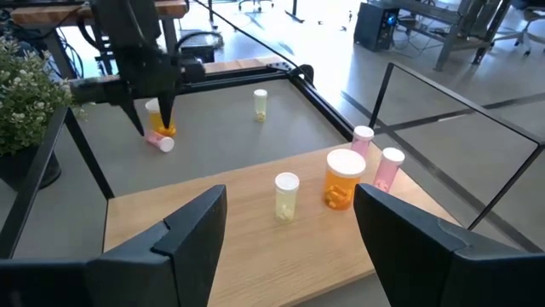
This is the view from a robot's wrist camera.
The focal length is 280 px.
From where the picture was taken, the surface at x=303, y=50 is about 3.471 meters away.
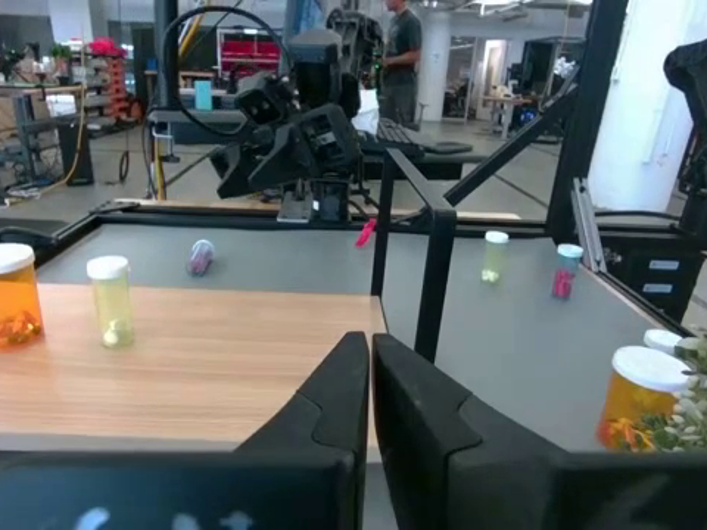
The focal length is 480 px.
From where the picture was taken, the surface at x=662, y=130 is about 3.197 meters away.
